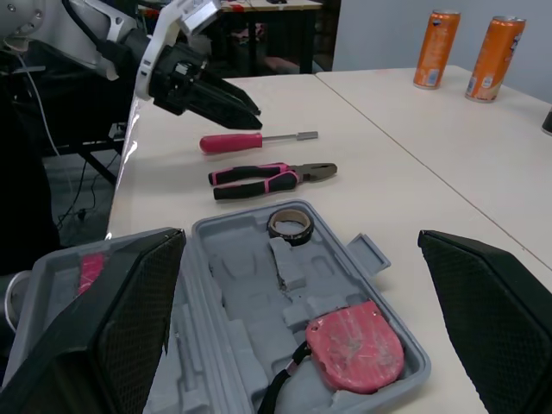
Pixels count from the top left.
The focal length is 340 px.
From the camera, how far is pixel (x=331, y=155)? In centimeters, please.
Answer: 45.4
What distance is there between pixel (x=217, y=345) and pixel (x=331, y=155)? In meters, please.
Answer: 0.302
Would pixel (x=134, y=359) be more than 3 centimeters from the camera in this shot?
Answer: Yep
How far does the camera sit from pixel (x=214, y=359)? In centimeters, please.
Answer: 21.5
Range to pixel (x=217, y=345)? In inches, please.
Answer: 8.8
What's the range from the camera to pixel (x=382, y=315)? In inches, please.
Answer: 9.5
